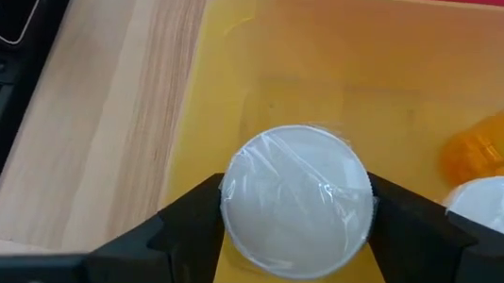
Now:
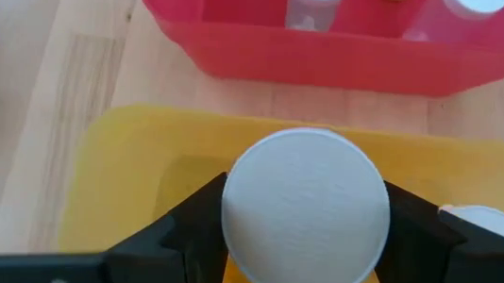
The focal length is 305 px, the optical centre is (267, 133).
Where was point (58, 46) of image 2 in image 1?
out of view
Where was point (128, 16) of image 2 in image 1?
out of view
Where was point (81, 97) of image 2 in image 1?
[172, 27]
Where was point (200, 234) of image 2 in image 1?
on the gripper
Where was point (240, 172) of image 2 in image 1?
moved
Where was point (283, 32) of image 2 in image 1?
out of view
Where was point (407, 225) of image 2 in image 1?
on the gripper
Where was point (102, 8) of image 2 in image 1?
out of view
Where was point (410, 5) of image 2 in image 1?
out of view
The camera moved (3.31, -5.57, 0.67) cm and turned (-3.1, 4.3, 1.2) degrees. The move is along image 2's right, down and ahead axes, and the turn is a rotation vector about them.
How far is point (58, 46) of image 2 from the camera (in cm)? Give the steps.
Same point in image 1: out of view, so can't triangulate
Depth: about 18.5 cm
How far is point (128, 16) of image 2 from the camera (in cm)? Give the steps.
Same point in image 1: out of view, so can't triangulate
Depth: about 19.2 cm
